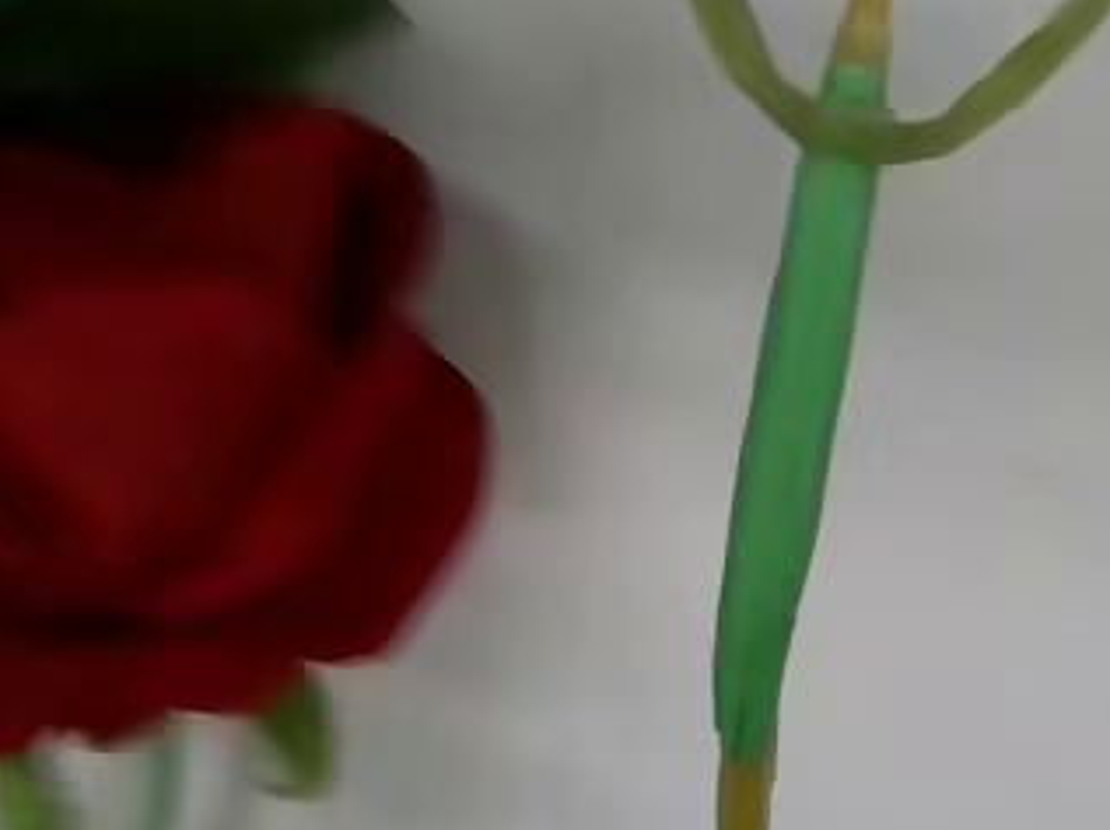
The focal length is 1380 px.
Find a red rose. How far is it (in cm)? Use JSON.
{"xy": [103, 450], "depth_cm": 14.6}
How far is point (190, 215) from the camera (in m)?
0.156
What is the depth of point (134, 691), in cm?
15.0
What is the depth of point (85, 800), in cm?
20.7
